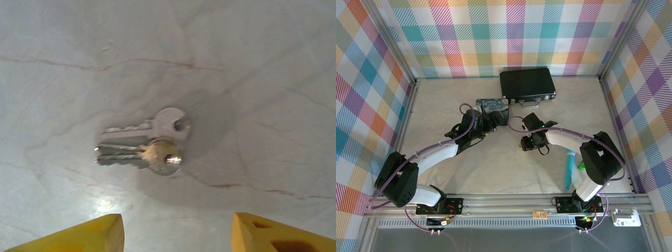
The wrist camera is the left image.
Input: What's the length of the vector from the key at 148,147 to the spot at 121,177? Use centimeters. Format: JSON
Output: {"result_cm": 2.0}
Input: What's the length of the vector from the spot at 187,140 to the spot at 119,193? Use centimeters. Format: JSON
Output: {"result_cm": 4.1}
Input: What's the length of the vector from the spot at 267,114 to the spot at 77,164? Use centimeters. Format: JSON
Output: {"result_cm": 8.8}
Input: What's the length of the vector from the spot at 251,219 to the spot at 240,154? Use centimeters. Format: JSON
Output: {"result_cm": 3.3}
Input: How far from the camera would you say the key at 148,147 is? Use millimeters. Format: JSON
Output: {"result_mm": 113}
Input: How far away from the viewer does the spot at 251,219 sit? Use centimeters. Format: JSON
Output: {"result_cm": 8.2}
